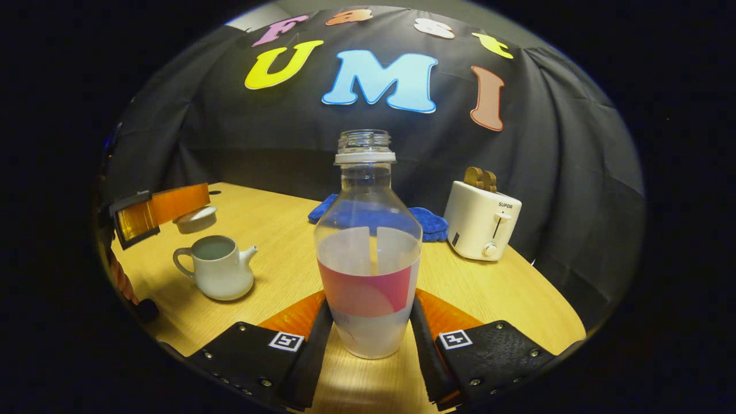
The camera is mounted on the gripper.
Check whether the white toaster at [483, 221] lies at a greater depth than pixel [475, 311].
yep
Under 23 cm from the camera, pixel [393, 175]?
nope
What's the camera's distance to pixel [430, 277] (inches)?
10.7
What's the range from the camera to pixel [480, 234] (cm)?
30.7
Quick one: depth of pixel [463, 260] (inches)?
13.1
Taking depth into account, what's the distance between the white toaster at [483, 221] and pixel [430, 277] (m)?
0.156
